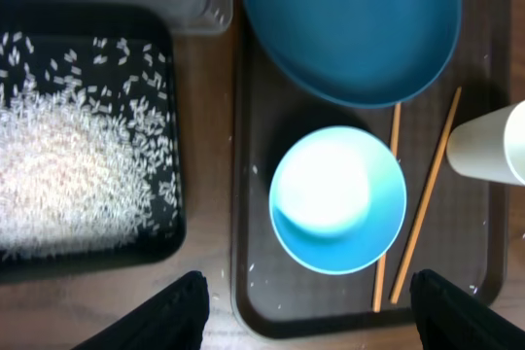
which way should the gripper go, right or left, to line up with the brown serving tray at (293,301)?
Answer: left
Which direction in the image, down or up, should the brown serving tray at (293,301) be moved toward the black tray at (62,25)?
Answer: up
What direction should the gripper shift laterally to get farther from the black tray at (62,25)?
Answer: right
Does a move to the right take the gripper away from the blue curved dish at (365,50)?
Answer: no
